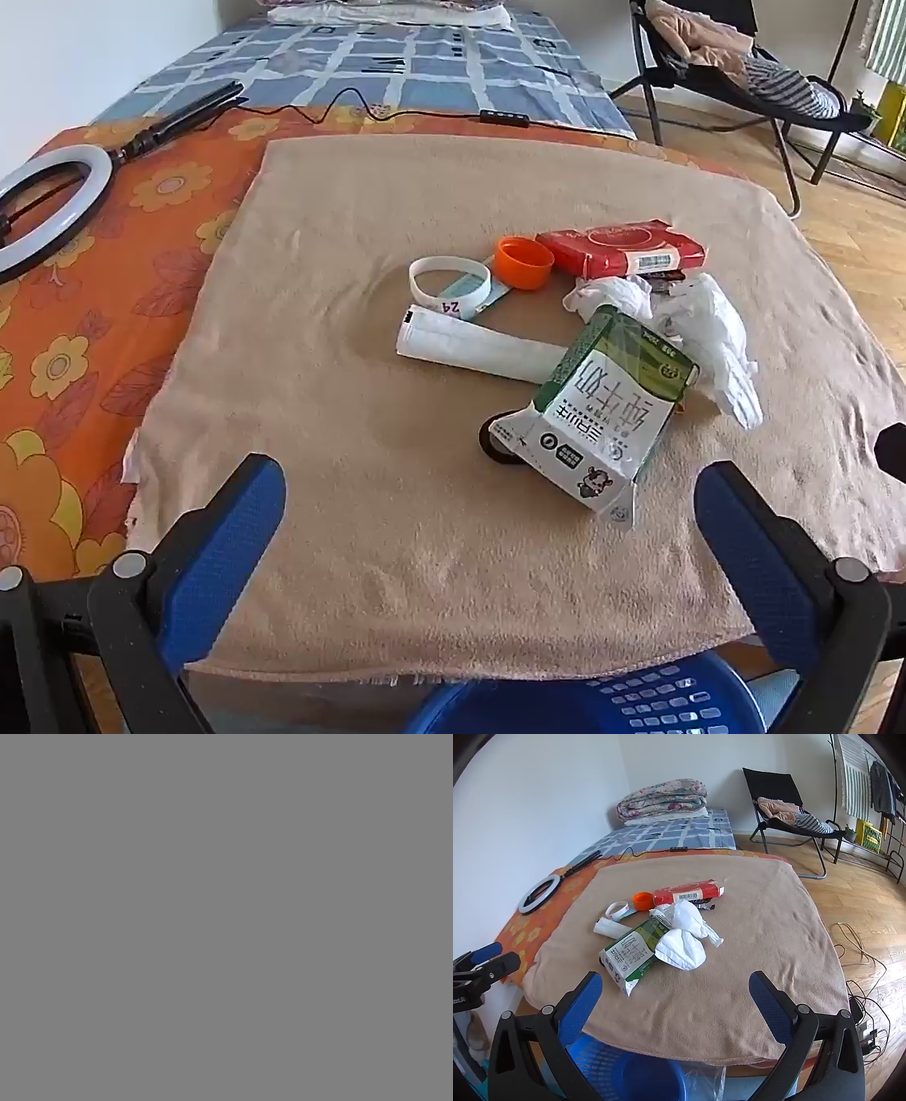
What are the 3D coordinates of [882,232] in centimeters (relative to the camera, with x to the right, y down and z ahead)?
(158.6, -46.1, 126.6)

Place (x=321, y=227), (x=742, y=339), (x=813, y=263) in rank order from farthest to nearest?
(x=813, y=263) → (x=321, y=227) → (x=742, y=339)

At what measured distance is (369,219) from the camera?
1.405ft

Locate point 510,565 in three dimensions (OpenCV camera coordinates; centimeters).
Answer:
(3.0, 10.8, 25.3)

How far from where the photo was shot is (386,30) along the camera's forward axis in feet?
3.409

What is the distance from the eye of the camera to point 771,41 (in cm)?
135.4

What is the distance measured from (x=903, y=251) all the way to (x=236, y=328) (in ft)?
6.575

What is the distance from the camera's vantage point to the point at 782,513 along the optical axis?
0.276m

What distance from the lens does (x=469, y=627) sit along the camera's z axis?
0.739 ft

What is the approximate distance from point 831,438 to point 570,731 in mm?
369

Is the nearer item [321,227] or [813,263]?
[321,227]

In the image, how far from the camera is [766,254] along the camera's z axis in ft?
1.555

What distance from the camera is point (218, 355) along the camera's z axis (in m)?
0.319

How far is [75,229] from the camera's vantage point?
1.326 feet

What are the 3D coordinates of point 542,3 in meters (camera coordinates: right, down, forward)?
(0.307, -1.321, 1.430)

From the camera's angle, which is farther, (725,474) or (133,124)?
(133,124)

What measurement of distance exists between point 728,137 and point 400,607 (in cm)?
196.8

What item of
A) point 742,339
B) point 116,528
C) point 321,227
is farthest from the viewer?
point 321,227

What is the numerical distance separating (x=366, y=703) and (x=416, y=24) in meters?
1.397

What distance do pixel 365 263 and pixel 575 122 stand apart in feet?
1.662

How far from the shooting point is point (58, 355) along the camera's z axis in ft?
1.034

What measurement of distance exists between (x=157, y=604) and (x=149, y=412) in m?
0.264

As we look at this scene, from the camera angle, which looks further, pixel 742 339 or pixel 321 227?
pixel 321 227
